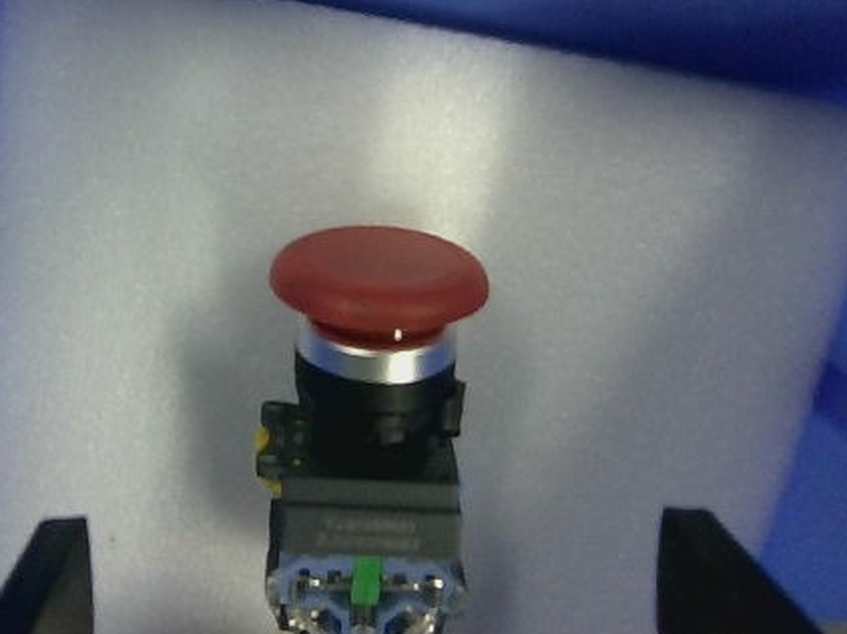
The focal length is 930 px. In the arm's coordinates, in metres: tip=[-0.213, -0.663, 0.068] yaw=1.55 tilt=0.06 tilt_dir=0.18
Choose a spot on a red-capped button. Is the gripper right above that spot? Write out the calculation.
Red-capped button: at (370, 283)
Where the gripper would land: (367, 518)
Offset right in the image ≈ 0.001 m
Offset up in the image ≈ 0.042 m
Image right, in the arm's axes = (cos(yaw), sin(yaw)) = (cos(1.55), sin(1.55)) = (0.021, 1.000)
Image up, in the arm's axes = (-sin(yaw), cos(yaw)) = (-1.000, 0.021)
Move = offset right * image right + offset up * image up = 0.001 * (0.021, 1.000) + 0.042 * (-1.000, 0.021) = (-0.042, 0.002) m
Target = tip + move = (-0.213, -0.663) + (-0.042, 0.002) = (-0.255, -0.661) m
Length of the move = sqrt((-0.042)^2 + 0.002^2) = 0.042 m
Lined up (within 0.02 m)? 0.042 >= 0.02, so no
